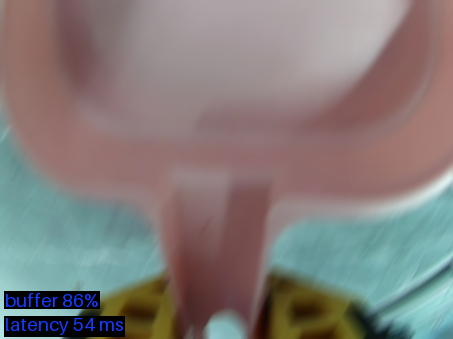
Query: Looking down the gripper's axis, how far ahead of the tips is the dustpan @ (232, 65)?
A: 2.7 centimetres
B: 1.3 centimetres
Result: A
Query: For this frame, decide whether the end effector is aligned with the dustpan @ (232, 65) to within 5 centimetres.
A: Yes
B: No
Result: B
